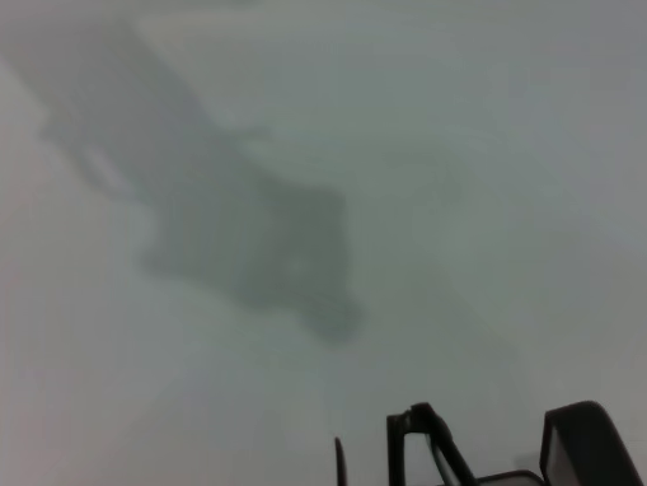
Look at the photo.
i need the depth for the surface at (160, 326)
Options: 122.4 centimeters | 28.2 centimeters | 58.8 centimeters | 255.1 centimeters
28.2 centimeters
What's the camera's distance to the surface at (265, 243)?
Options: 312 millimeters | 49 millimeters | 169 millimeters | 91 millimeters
312 millimeters
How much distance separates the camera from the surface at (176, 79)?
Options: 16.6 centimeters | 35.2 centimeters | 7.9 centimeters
35.2 centimeters
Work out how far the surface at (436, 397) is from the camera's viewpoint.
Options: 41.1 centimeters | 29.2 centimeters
29.2 centimeters
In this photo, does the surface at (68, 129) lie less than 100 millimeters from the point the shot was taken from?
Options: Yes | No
No
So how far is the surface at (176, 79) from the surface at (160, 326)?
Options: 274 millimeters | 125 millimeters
125 millimeters
